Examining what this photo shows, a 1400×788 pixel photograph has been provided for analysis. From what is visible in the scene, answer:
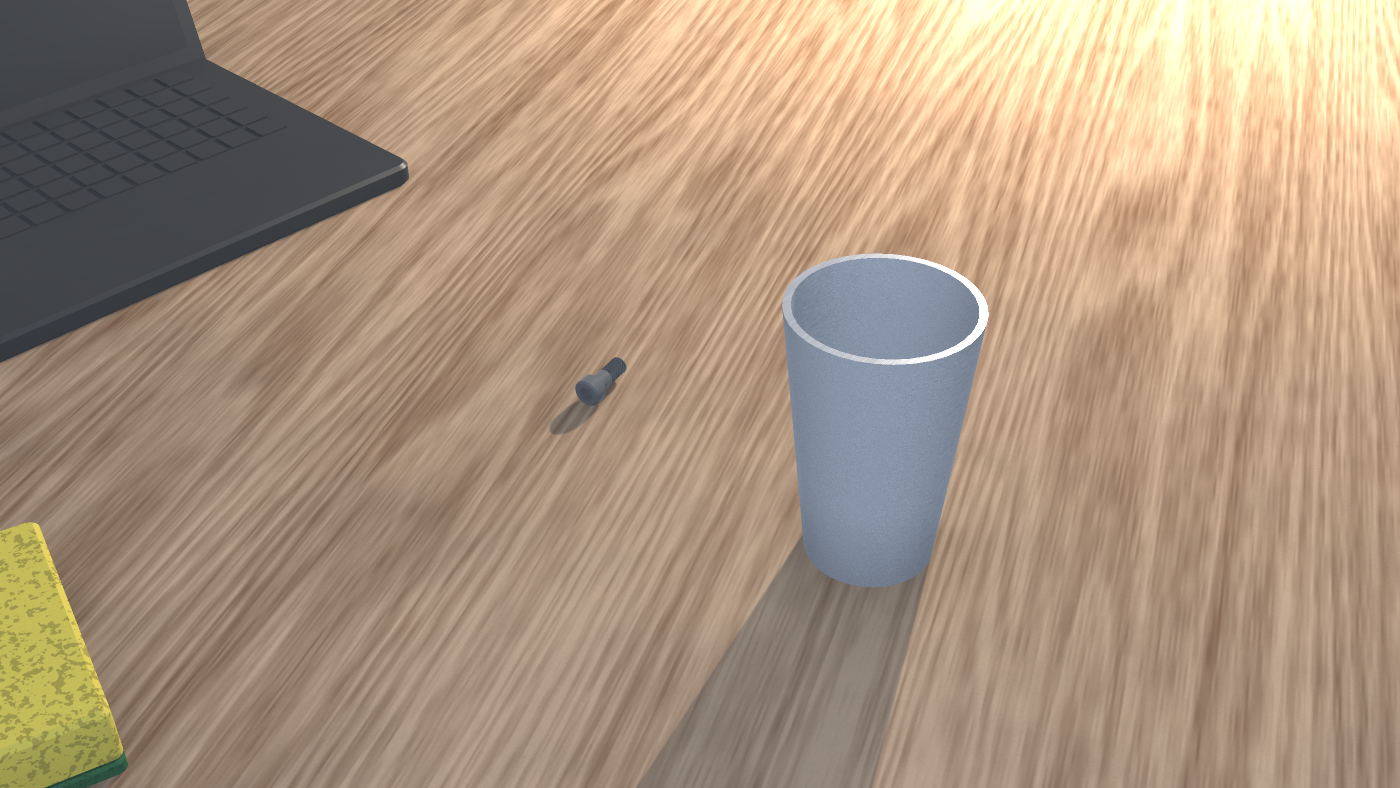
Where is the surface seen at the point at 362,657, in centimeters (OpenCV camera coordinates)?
(-12.0, 9.4, 55.9)

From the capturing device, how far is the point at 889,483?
550 mm

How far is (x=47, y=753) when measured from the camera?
49.6 centimetres

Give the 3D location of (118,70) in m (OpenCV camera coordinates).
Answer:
(-0.340, -0.189, 0.919)

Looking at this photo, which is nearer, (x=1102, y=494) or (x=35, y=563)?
(x=35, y=563)

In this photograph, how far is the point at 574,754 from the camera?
522 millimetres

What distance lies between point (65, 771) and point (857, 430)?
281 mm

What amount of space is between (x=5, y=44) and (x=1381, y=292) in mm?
735

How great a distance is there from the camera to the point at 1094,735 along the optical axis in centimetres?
52.7

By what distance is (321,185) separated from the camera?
2.690ft

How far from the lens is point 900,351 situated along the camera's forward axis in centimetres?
58.6

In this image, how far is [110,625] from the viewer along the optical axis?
1.881ft

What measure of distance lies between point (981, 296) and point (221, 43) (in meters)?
0.64

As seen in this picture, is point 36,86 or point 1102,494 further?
point 36,86

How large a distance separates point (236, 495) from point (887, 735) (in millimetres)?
281

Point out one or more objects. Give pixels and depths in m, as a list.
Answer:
- bolt (599,382): 0.676 m

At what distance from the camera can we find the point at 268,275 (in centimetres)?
77.1

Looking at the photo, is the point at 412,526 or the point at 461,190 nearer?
the point at 412,526
